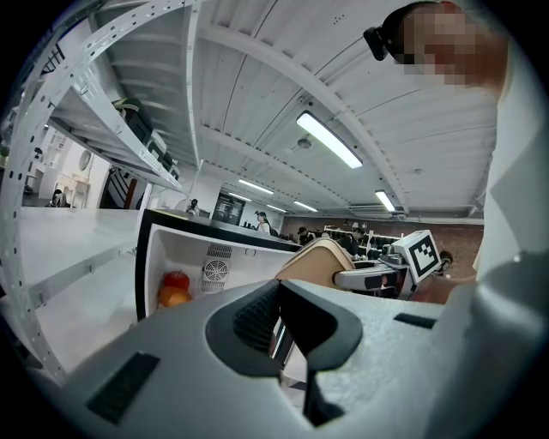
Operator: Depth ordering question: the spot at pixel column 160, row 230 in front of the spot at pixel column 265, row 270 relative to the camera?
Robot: yes
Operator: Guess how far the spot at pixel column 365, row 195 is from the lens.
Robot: From the viewpoint of this photo, the spot at pixel column 365, row 195 is 3.309 meters away.
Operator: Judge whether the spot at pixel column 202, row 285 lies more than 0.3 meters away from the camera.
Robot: yes
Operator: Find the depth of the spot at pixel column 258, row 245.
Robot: The camera depth at the spot at pixel column 258, row 245 is 0.310 meters.
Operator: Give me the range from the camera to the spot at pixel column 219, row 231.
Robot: The distance from the camera to the spot at pixel column 219, row 231 is 0.258 meters.
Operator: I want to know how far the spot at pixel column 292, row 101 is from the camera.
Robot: The range from the camera to the spot at pixel column 292, row 101 is 1.338 meters.
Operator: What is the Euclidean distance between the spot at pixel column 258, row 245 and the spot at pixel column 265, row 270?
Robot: The spot at pixel column 258, row 245 and the spot at pixel column 265, row 270 sit about 0.248 meters from each other.
